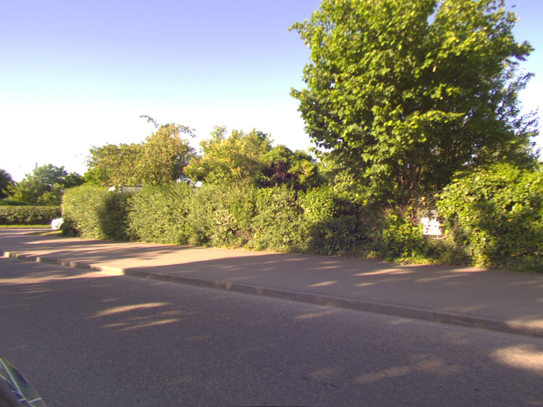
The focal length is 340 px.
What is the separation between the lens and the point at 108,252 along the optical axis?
9866mm

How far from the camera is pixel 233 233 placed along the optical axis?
10.7m

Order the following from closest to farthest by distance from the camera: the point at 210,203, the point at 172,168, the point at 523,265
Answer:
the point at 523,265 → the point at 210,203 → the point at 172,168

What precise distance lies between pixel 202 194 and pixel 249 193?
6.13 ft

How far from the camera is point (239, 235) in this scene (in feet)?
36.4

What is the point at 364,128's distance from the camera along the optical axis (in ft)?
24.8

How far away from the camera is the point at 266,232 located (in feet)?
33.6

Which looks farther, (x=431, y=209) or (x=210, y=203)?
(x=210, y=203)

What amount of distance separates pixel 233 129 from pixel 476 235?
25.2ft

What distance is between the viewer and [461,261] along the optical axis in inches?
282

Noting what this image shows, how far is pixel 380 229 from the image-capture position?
8303 mm

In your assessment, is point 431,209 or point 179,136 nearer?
point 431,209

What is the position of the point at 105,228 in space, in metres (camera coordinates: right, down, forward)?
(-7.06, 1.05, 14.45)

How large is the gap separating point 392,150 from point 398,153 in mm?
305

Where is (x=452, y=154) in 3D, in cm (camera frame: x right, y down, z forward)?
(508, -134, 942)

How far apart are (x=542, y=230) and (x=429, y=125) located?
2919 millimetres

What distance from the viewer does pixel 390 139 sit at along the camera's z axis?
7.28m

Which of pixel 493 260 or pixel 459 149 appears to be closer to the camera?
pixel 493 260

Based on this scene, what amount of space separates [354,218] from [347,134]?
2187 mm

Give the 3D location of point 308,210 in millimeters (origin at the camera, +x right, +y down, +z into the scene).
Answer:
(1081, 190, 9810)

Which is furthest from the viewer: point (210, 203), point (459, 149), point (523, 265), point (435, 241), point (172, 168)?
point (172, 168)

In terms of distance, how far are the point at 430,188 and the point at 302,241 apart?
4029mm

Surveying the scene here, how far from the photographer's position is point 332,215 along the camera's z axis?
9.07m
